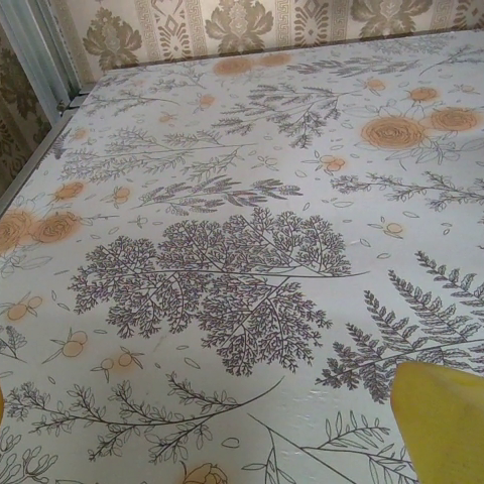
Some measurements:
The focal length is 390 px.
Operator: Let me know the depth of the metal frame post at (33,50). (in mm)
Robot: 420
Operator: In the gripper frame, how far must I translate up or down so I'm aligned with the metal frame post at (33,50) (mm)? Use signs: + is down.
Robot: -75
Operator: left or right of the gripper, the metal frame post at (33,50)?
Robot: left
